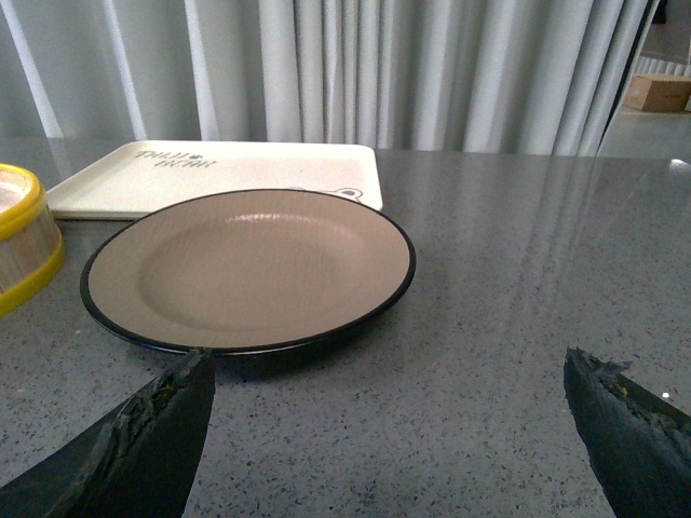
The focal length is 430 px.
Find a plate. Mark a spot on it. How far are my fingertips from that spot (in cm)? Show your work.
Where the fingertips would meet: at (379, 361), depth: about 10.0 cm
Plate: at (241, 272), depth: about 33.9 cm
Ahead = object depth - fingertip depth = 33.9 - 10.0 = 23.9 cm
Right of the fingertips: about -9.0 cm
Down from the fingertips: about -1.6 cm
Straight-line distance = sqrt(ahead^2 + right^2 + down^2) = sqrt(23.9^2 + (-9.0)^2 + (-1.6)^2) = 25.6 cm
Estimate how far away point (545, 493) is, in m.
0.203
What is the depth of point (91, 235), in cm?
43.2
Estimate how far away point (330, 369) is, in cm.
27.3
